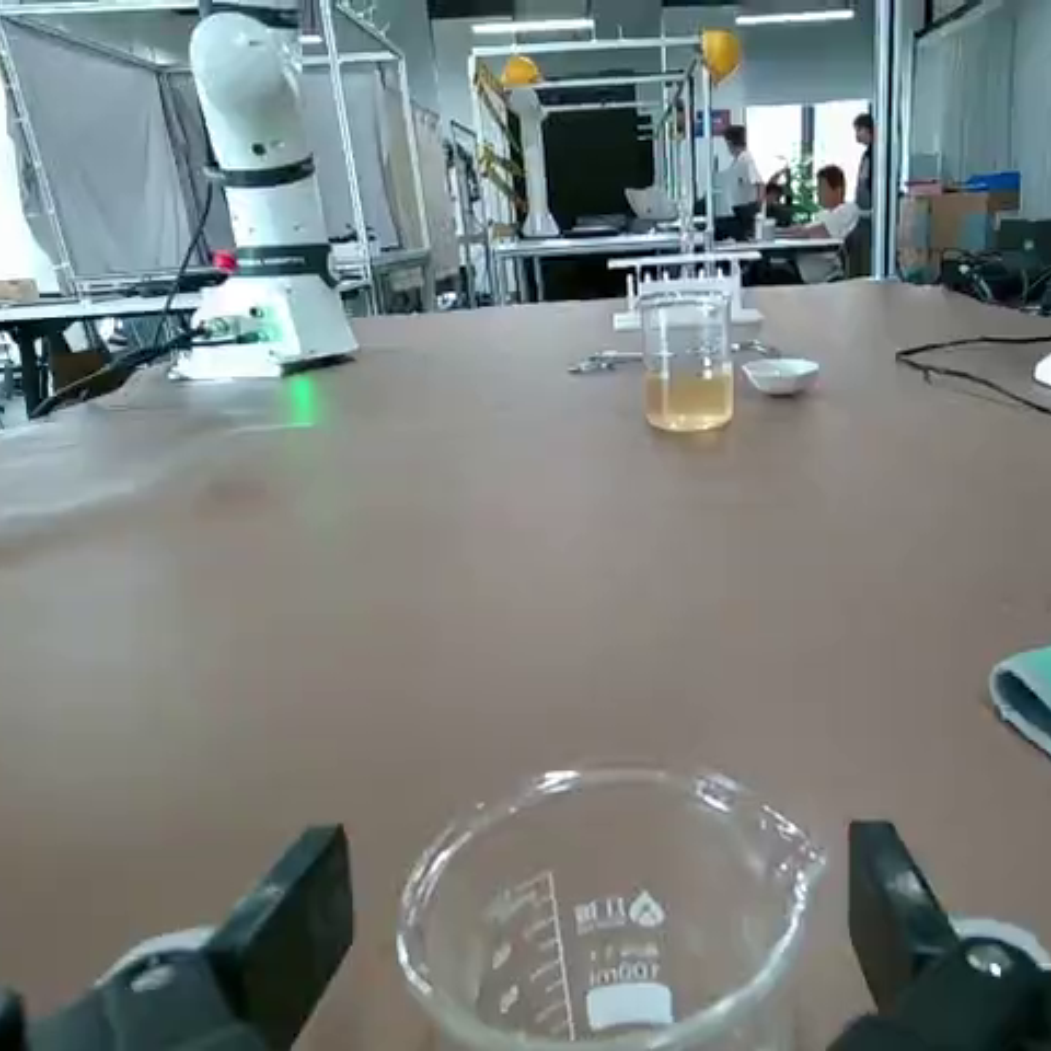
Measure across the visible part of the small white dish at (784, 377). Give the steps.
Real span ≈ 5.9 cm
Edges: (747, 377), (815, 377)
Span in the image = 815 - 747 = 68 px
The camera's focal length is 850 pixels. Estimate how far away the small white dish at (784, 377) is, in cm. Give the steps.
Distance = focal length · real span / span in the image = 850 · 5.9 / 68 = 73.8 cm
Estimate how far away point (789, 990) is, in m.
0.187
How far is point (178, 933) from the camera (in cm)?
21.2
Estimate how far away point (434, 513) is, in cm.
51.4
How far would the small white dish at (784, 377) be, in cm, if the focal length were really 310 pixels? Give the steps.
Distance = focal length · real span / span in the image = 310 · 5.9 / 68 = 26.9 cm
